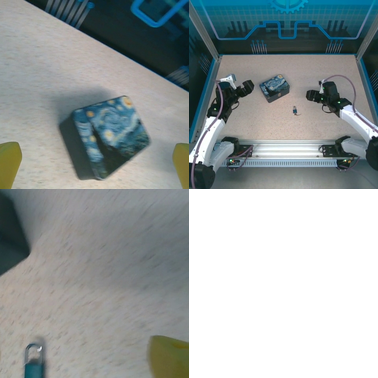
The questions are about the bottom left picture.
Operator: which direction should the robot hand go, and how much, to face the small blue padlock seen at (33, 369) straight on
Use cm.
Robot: You'd go 4.3 cm to the left and 13.3 cm down.
